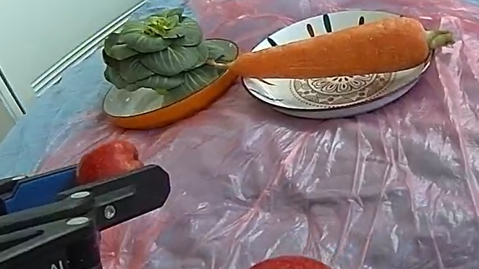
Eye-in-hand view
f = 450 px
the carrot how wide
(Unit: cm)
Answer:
Something like 4.2 centimetres.
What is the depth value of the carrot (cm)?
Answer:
I'd estimate 37.1 centimetres.
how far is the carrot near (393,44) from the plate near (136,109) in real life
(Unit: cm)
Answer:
Estimated: 28.6 centimetres.
